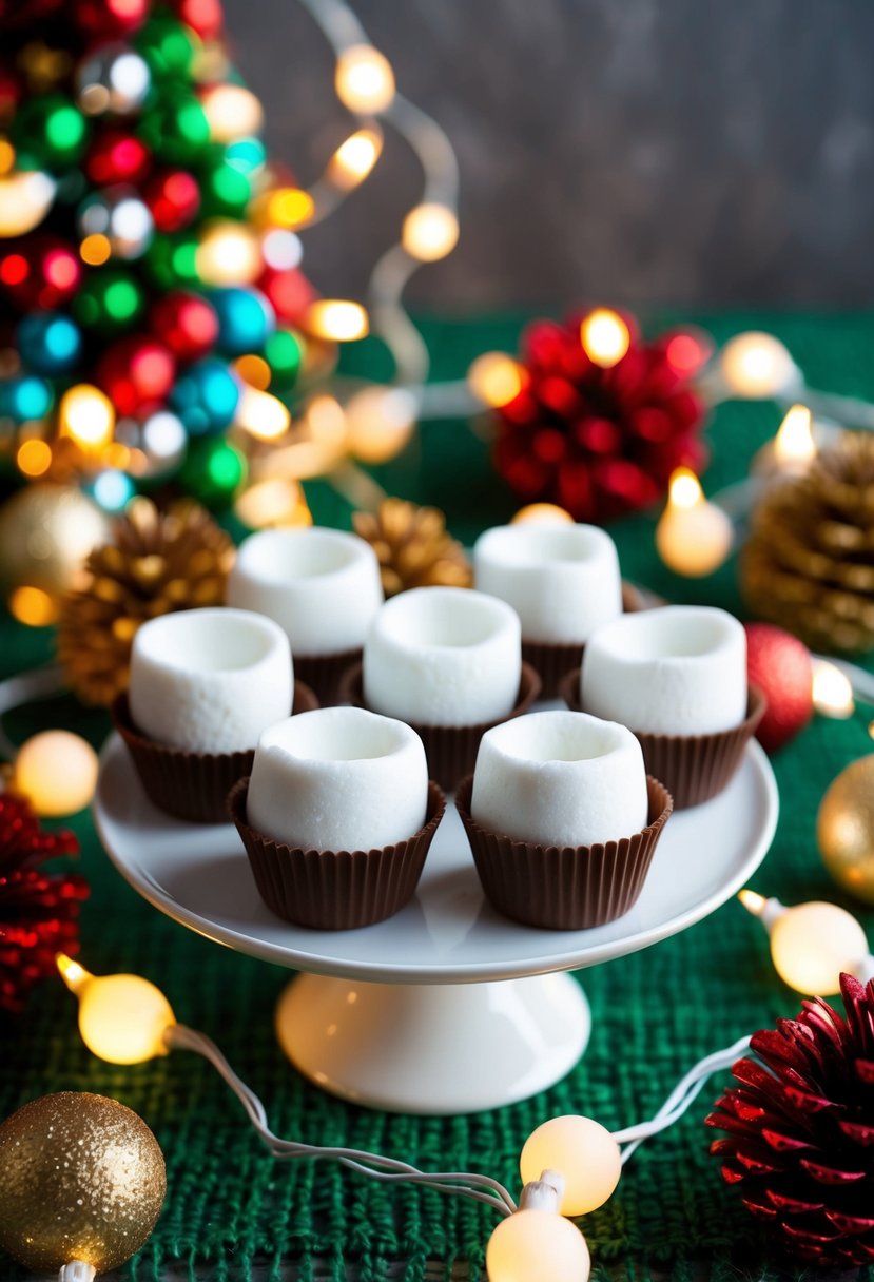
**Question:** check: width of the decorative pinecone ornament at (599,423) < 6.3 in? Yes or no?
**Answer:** yes

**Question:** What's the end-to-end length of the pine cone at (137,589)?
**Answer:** 2.4 in

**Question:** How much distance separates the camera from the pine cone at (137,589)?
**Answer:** 25.0 in

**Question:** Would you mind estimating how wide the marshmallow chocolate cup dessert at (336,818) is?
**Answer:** 1.8 in

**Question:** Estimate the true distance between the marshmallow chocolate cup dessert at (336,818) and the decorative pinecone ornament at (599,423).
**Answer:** 13.0 in

